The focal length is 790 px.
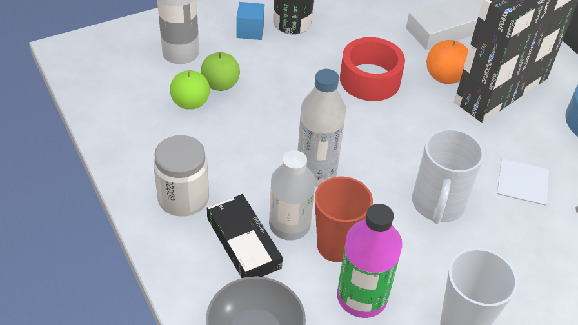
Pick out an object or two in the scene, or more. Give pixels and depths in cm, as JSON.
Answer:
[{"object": "box", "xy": [244, 237], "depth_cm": 101.5}, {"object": "cup", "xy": [339, 206], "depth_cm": 102.6}, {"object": "bottle", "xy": [322, 126], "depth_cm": 102.1}]

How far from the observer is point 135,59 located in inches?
50.08

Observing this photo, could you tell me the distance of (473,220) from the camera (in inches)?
42.78

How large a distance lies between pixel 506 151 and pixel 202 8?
0.57 meters

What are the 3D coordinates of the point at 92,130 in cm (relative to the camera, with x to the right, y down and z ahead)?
(-29.0, -4.7, 116.4)

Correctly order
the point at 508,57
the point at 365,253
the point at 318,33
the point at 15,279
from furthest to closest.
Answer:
the point at 15,279, the point at 318,33, the point at 508,57, the point at 365,253

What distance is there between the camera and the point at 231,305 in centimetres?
96.4

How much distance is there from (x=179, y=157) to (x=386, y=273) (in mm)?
304

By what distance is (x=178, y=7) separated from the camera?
1186mm

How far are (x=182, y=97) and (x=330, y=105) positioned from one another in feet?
0.87

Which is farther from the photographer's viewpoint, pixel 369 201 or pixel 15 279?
pixel 15 279

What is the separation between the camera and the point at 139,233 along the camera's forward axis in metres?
1.04

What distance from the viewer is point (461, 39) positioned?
4.413ft

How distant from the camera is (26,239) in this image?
77.31 inches

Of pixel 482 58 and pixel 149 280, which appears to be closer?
pixel 149 280

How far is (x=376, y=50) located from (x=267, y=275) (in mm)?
447

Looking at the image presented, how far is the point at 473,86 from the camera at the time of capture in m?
1.19

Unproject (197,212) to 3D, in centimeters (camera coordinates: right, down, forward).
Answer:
(-12.4, 6.8, 106.4)
